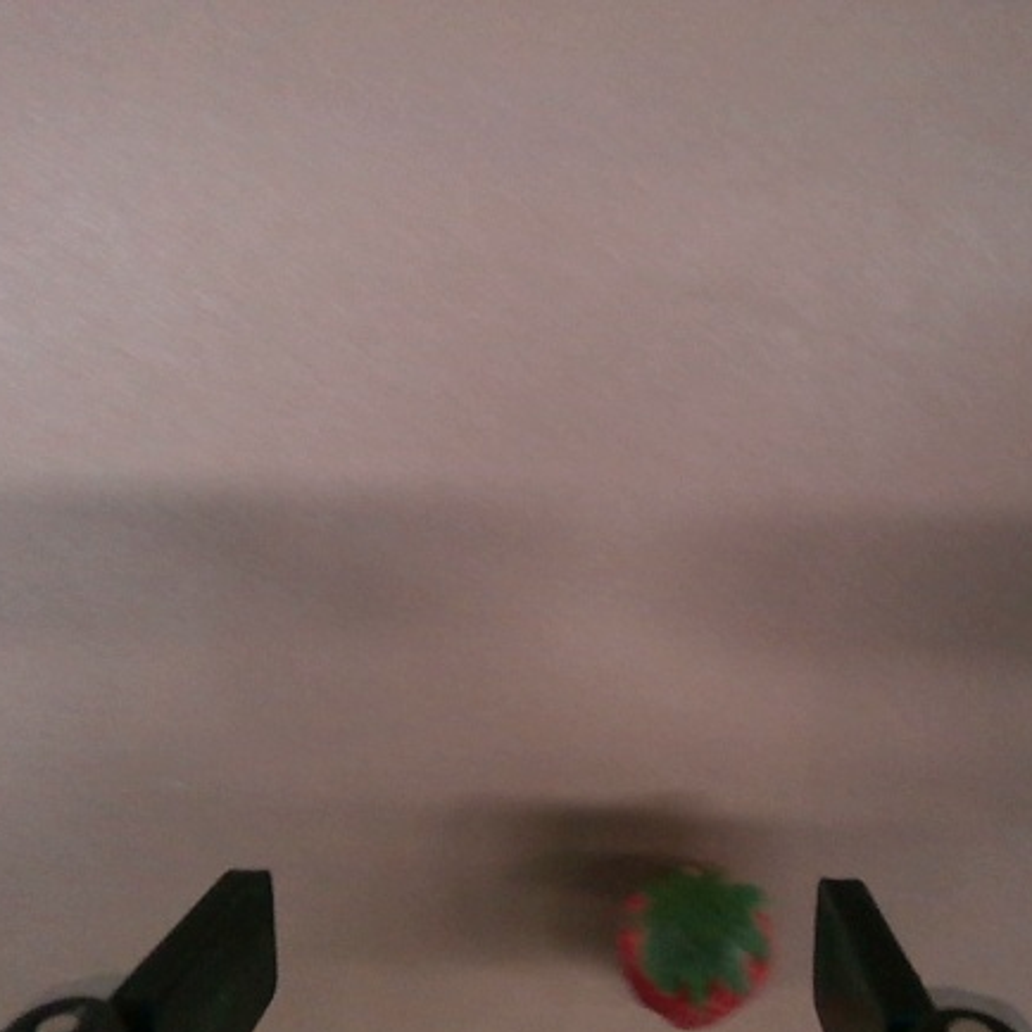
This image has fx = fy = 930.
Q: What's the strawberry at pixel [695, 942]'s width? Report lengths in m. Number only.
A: 0.030
